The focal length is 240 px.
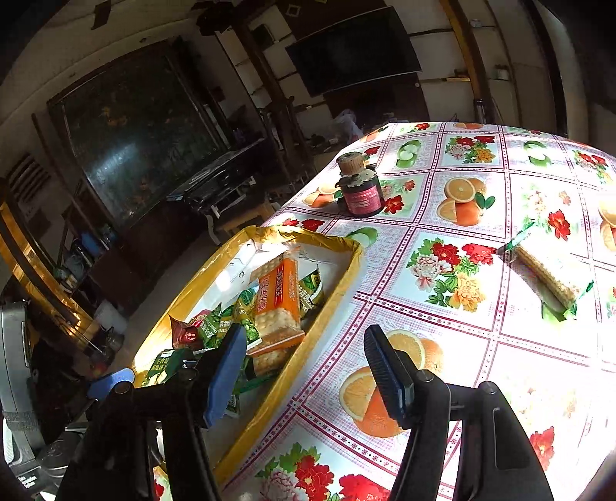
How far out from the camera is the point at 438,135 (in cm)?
34.7

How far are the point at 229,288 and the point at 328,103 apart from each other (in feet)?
8.607

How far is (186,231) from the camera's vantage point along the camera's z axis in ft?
9.009

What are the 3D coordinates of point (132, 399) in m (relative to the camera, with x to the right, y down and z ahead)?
(-0.062, 0.048, 0.058)

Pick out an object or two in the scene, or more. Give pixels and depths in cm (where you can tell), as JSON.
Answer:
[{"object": "tablecloth", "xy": [462, 347], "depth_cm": 15.1}, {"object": "wafer packet", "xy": [547, 278]}, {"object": "small dark red jar", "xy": [360, 188], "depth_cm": 30.2}, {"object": "orange cracker packet", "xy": [279, 305], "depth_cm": 19.8}]

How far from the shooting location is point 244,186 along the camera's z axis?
2051 millimetres

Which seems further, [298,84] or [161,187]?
[161,187]

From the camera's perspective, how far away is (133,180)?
2179 mm

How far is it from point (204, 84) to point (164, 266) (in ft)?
8.779

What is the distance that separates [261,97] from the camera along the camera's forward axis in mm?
2456

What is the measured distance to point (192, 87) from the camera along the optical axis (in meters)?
2.378

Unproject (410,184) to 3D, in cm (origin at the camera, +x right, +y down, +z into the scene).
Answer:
(16.7, -12.7, 32.8)

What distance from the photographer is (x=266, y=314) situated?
202 mm

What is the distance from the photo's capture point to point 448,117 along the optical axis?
5.169 feet

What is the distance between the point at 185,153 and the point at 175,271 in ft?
5.232

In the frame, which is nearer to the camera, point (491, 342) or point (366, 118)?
point (491, 342)

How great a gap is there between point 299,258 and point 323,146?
7.842 feet

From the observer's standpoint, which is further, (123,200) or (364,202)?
(123,200)
